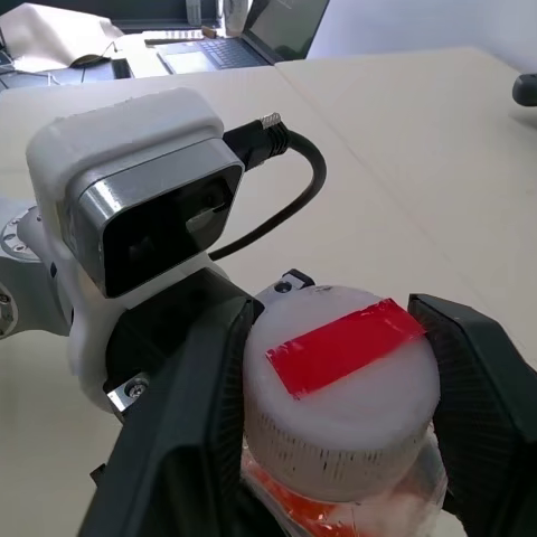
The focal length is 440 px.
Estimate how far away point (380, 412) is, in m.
0.077
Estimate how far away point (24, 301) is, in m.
0.203
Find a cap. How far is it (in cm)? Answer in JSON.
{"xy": [339, 385], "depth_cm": 7.9}
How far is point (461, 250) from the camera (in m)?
0.398
